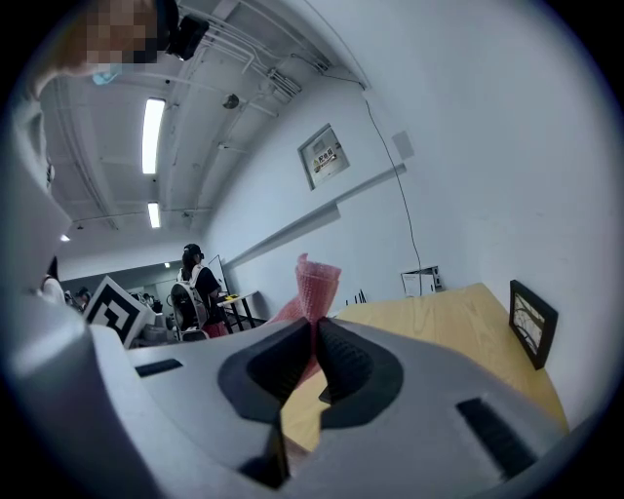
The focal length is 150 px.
Between pixel (395, 218) and the pink cloth at (315, 286), the one more in the foreground is the pink cloth at (315, 286).
The distance between the lens and pixel (412, 152) is 78 cm.
From where the picture was taken, pixel (180, 190) is about 257 cm away.
Taking depth into account, pixel (395, 218) and the pink cloth at (315, 286) are 113 cm apart.
